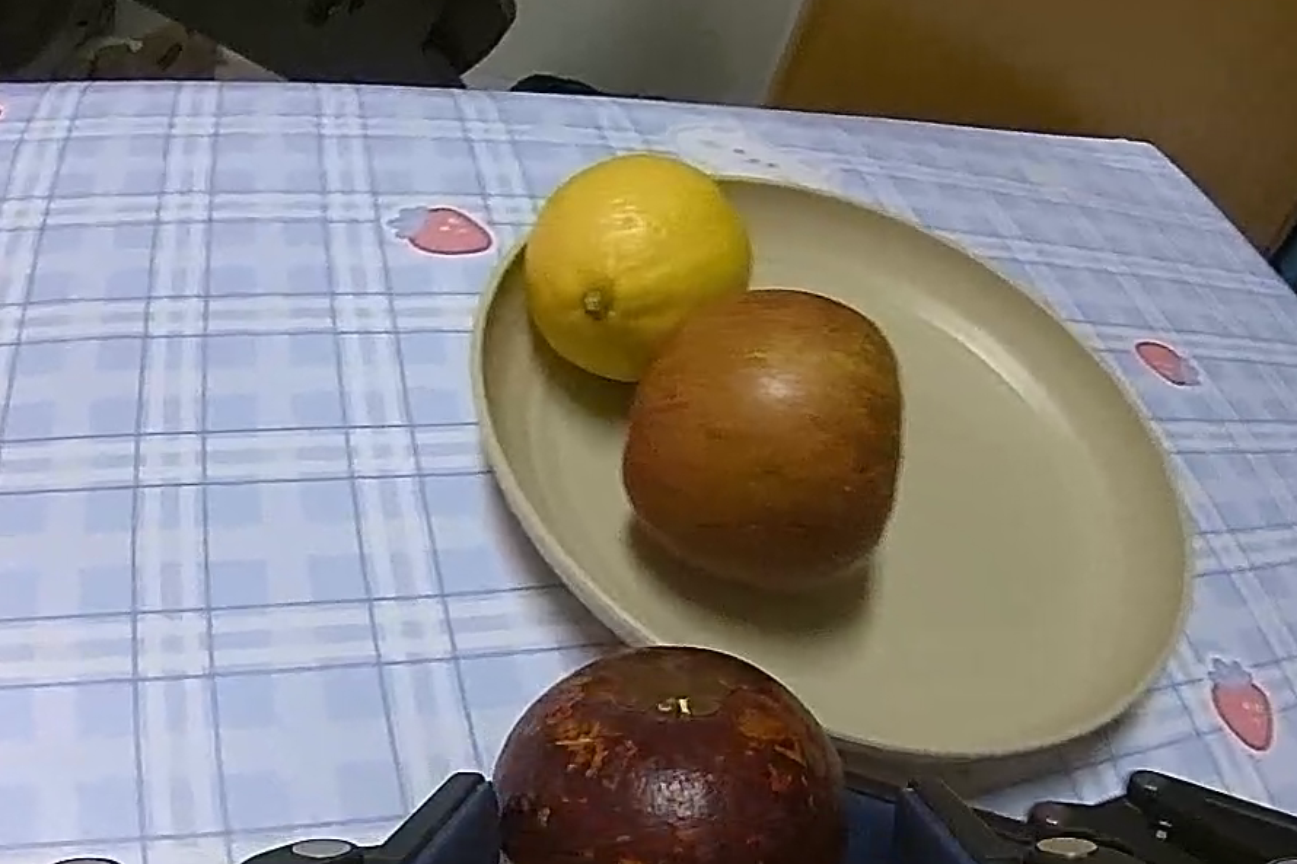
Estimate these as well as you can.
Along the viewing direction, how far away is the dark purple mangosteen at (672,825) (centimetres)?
Approx. 14.0 centimetres

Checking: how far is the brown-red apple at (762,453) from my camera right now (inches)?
Approx. 8.0 inches

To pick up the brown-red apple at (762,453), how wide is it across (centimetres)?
Approx. 5.5 centimetres

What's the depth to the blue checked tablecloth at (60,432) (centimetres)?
Approx. 21.7 centimetres

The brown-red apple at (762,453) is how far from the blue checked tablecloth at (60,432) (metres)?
Approx. 0.158 metres

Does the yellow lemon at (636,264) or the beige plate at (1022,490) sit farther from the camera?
The beige plate

